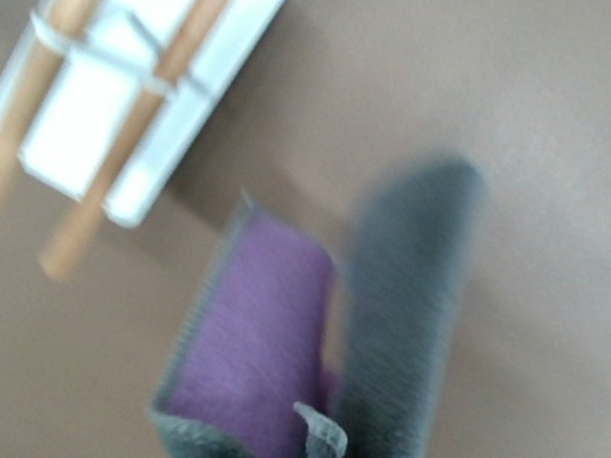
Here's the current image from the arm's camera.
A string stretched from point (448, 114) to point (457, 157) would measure 1.3 in.
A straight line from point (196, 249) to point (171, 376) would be 9.2 in long.
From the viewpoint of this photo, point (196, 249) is 16.8 in away.
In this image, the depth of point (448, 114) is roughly 15.5 in.
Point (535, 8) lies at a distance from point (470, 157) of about 4.0 in.
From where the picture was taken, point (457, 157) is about 16.0 in away.
